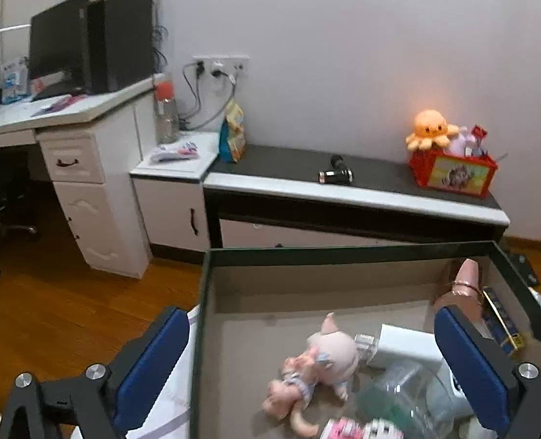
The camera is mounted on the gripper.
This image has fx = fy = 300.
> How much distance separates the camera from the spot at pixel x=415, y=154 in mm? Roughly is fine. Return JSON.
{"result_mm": 1114}
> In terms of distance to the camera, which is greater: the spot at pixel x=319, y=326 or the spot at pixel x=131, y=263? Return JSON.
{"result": "spot at pixel x=131, y=263"}
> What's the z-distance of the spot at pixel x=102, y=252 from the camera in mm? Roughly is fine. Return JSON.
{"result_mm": 1113}
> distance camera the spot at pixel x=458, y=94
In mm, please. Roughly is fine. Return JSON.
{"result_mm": 986}
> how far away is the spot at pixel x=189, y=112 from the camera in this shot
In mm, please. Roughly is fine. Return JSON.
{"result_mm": 1243}
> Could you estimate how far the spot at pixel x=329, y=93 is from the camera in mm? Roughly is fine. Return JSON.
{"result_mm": 1113}
